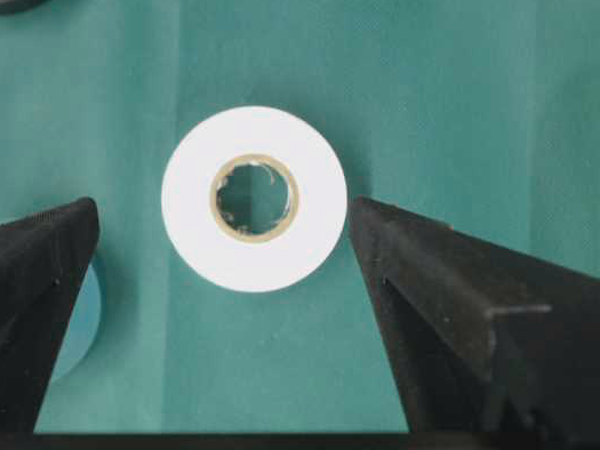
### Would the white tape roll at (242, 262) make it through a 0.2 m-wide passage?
Yes

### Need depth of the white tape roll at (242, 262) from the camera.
About 302 mm

